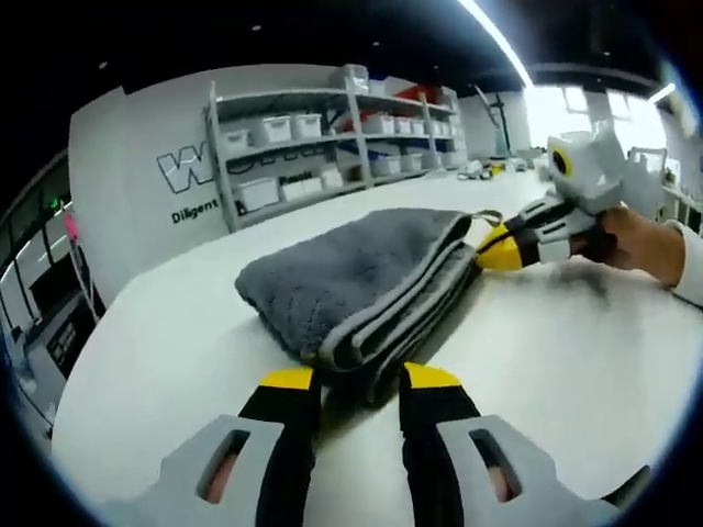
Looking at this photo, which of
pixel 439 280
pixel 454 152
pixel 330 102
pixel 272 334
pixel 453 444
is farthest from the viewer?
pixel 454 152

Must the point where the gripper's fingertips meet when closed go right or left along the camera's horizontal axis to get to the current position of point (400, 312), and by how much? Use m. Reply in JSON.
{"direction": "right", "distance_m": 0.028}

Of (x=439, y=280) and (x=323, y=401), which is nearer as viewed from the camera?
(x=323, y=401)

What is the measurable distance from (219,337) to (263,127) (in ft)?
6.70

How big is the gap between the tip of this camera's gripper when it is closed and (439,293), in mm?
67

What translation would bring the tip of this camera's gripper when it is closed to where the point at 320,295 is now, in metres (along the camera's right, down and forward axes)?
(-0.017, -0.033, 0.001)

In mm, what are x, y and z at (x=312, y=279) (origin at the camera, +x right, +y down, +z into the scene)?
(-27, 10, 143)

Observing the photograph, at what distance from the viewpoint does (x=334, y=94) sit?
2076 mm

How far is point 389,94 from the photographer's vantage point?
3.34 metres

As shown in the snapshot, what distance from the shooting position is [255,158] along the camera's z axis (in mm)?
2255

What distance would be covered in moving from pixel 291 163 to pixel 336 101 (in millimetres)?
974

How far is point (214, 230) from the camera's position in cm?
212.7

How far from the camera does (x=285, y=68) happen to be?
2.11 meters

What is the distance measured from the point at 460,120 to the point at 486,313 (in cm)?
567.5

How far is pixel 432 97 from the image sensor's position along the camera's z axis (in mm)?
3989

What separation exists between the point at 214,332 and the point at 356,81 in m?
3.02

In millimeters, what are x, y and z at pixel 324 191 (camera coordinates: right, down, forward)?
(-328, -759, 2389)

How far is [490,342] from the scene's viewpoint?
0.13 metres

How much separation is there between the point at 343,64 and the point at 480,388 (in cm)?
385.5

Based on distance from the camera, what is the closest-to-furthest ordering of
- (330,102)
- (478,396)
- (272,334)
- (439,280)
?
1. (478,396)
2. (439,280)
3. (272,334)
4. (330,102)

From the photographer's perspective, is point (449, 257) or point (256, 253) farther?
point (256, 253)

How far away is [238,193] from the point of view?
1.97 m

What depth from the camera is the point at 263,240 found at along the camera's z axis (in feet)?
1.78

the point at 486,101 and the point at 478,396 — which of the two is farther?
the point at 486,101

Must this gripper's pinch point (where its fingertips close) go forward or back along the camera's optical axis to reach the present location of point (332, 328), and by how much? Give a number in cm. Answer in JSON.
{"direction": "back", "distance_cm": 2.0}

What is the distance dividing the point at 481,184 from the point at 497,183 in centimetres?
8.0

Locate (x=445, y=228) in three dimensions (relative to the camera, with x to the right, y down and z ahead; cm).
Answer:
(7.1, -2.7, 17.5)
